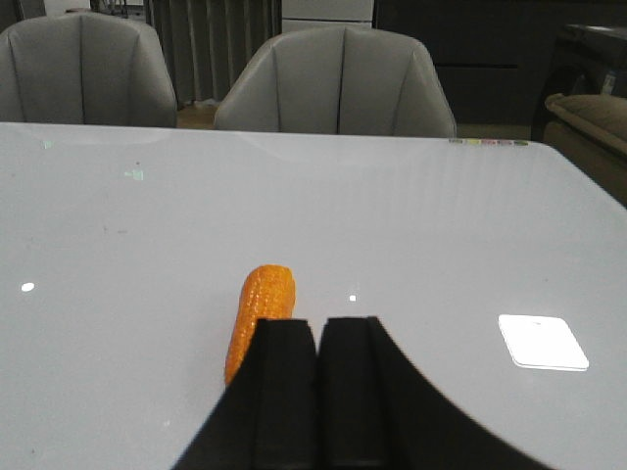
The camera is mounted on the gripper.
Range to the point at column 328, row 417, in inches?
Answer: 3.4 in
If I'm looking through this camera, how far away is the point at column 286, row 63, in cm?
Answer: 100.7 cm
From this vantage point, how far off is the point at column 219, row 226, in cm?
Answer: 55.3 cm
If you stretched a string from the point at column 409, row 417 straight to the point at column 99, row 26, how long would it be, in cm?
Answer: 125.1 cm
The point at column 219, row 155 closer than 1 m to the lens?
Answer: Yes
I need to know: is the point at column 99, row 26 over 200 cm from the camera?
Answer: No
